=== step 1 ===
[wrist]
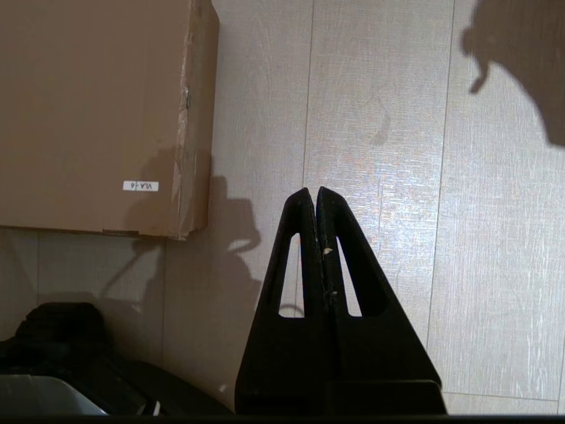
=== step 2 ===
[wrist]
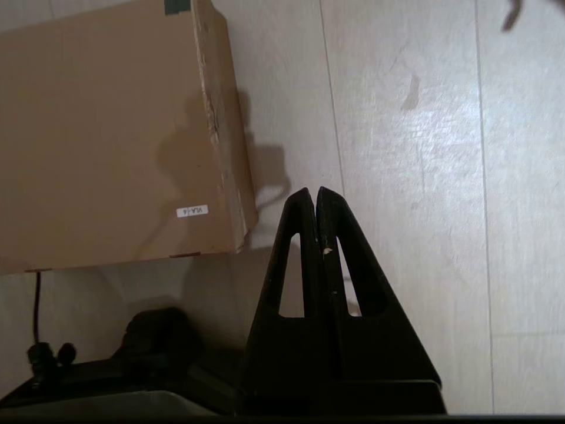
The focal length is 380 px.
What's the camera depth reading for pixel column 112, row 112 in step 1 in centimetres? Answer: 43.6cm, roughly.
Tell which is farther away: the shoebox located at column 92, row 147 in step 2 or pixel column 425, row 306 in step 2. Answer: That's pixel column 425, row 306 in step 2.
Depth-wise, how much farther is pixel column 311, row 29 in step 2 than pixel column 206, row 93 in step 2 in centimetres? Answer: About 10.4cm.
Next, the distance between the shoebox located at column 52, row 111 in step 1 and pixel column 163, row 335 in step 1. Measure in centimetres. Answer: 36.2cm or so.
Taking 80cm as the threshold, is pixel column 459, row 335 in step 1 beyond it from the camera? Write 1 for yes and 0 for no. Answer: 0
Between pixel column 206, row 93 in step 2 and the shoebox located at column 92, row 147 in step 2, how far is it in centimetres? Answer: It's about 16.6cm.
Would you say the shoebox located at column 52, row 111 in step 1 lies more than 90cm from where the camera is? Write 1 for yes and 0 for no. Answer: 0
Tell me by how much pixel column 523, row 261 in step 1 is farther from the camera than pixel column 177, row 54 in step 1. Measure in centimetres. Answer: Pixel column 523, row 261 in step 1 sits 15.3cm further back.
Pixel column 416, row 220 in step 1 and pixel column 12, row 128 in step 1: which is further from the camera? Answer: I'd go with pixel column 416, row 220 in step 1.
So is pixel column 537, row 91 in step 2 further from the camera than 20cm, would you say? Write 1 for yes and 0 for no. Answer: 1
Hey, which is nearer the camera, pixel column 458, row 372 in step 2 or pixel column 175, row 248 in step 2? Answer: Pixel column 175, row 248 in step 2 is nearer the lens.
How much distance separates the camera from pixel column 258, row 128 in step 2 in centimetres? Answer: Approximately 59.6cm.
